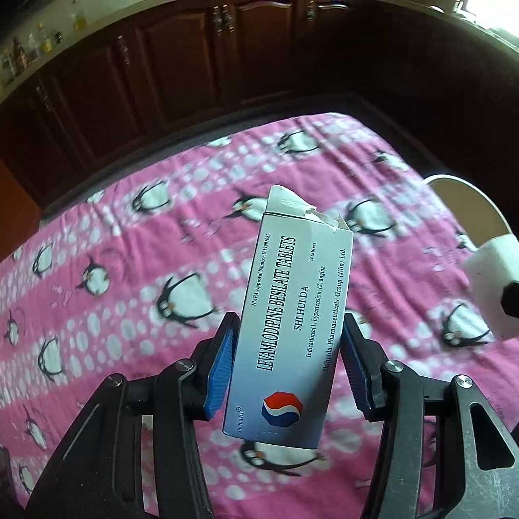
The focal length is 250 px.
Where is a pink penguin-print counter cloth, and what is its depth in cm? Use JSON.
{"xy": [104, 280], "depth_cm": 20.2}
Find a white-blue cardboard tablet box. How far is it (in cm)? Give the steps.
Location: (292, 319)
Edges: (242, 313), (341, 332)
Span in pixels = √((341 − 242)² + (332 − 313)²) = 101 px
Physical span ≈ 4.5 cm
Depth = focal length × physical span / span in pixels = 250 × 4.5 / 101 = 11.1 cm
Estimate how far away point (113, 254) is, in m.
0.215
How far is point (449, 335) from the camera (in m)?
0.178
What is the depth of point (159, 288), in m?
0.202
